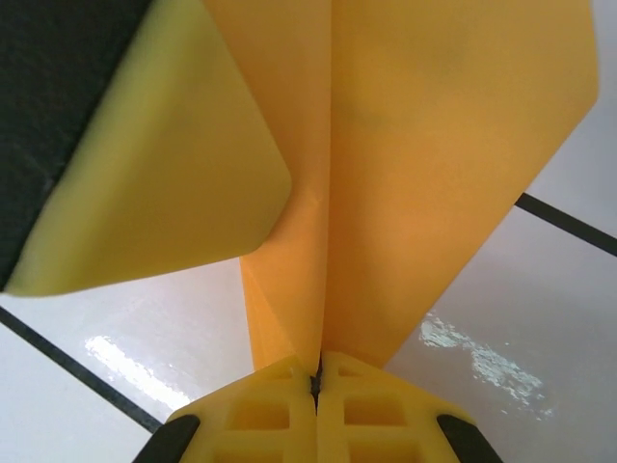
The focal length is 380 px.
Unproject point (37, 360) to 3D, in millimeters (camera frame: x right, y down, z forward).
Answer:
(-79, 36, 110)

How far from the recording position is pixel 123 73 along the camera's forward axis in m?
0.036

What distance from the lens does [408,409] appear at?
2.54 inches

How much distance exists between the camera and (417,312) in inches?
3.80

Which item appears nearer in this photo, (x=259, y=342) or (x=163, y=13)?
(x=163, y=13)

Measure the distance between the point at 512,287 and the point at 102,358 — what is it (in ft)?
0.367

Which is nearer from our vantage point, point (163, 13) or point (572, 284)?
point (163, 13)

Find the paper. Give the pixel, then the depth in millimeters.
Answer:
[434,145], 97 millimeters

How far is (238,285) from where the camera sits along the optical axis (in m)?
0.103

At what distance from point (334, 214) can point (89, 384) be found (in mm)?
84

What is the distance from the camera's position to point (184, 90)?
0.128 feet

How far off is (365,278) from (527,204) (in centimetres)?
4.4

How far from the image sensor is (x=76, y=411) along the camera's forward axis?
0.351 feet

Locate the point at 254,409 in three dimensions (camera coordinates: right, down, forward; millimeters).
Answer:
(-10, 32, 70)

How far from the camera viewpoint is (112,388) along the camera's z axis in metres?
0.106

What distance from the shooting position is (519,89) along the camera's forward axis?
0.095 m

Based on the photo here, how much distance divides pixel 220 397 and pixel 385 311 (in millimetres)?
46
